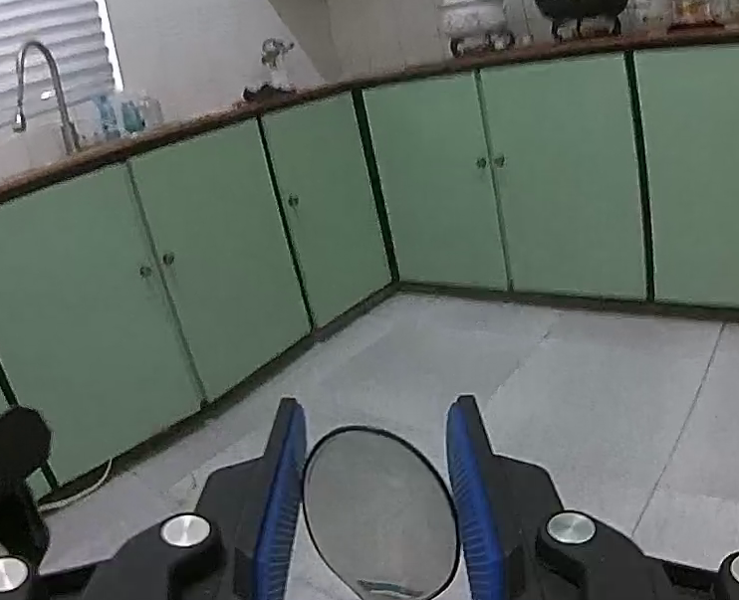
Q: how far away is the spot at [44, 407] from the camera in this shot
(Unit: meters)
A: Approximately 1.30 metres.
Q: Tell me how far it is between the spot at [727, 443] and the spot at [50, 139]. (Unit: meters)
A: Approximately 2.04 metres.
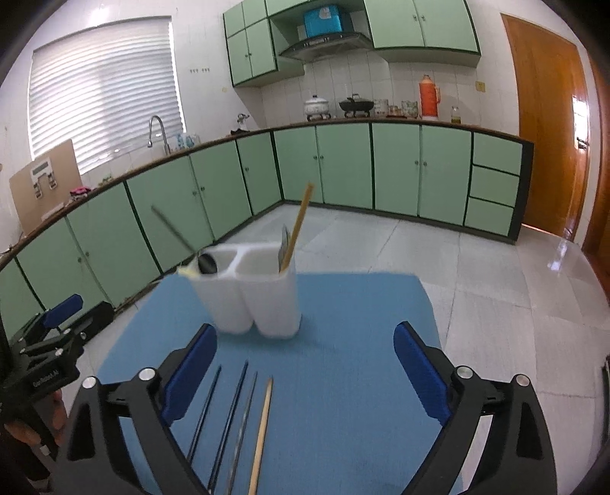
Q: how far away is the spot at [232, 306] from the camera in this shot
(Unit: meters)
A: Approximately 0.32 metres.
Q: Tell me how far it is between the spot at [393, 146] and the spot at [198, 121]. (Unit: meters)
A: Approximately 1.76 metres.
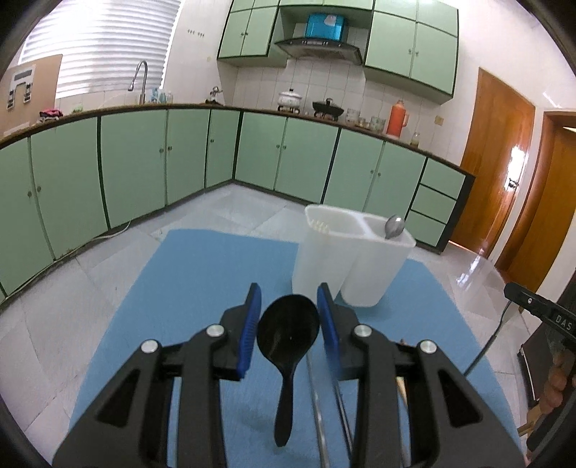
Q: how far away is the spot at [306, 84] from the camera in this shot
(Unit: meters)
A: Approximately 1.97 metres.
Q: Tell me how far it is between the spot at [418, 291] and the spot at [243, 109]. (Unit: meters)
A: Approximately 2.06 metres.
